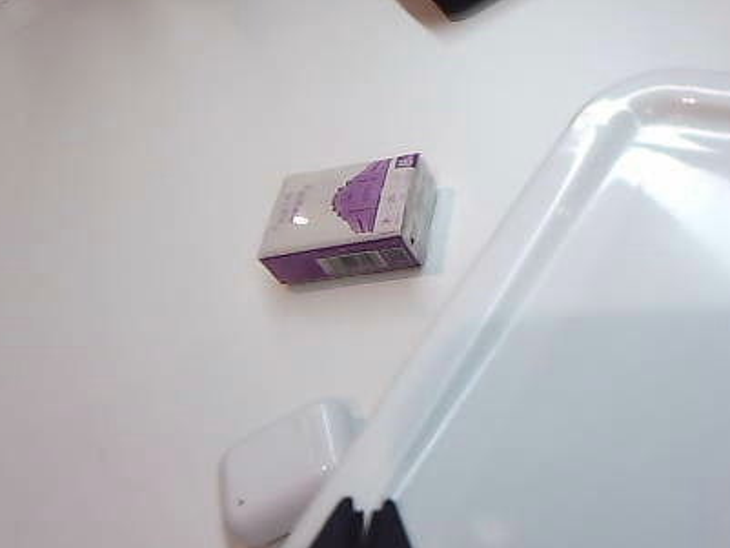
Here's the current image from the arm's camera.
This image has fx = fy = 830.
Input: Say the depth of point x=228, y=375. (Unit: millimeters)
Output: 390 millimeters
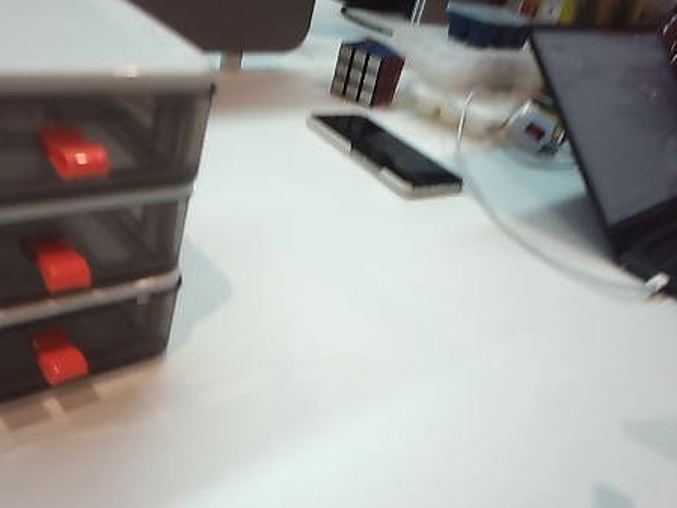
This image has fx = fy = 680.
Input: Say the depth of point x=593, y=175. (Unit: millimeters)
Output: 578 millimeters
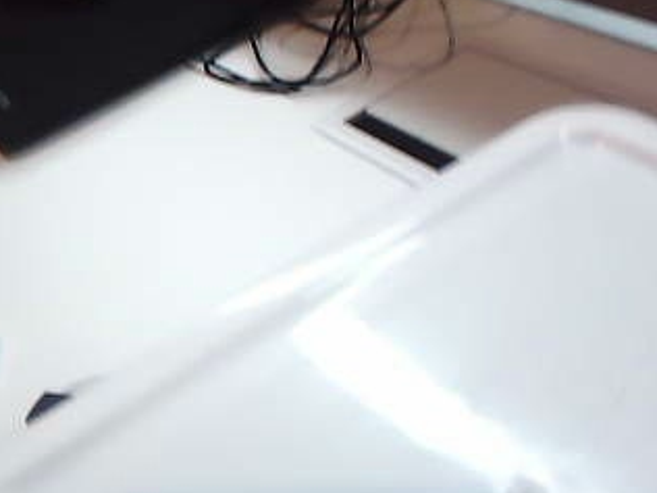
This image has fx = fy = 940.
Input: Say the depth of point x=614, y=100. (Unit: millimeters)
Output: 492 millimeters
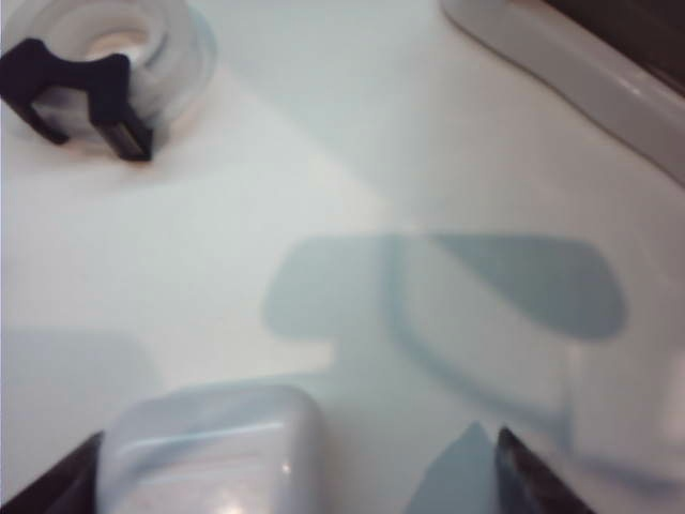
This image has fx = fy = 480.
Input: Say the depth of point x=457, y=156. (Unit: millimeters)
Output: 124 millimeters
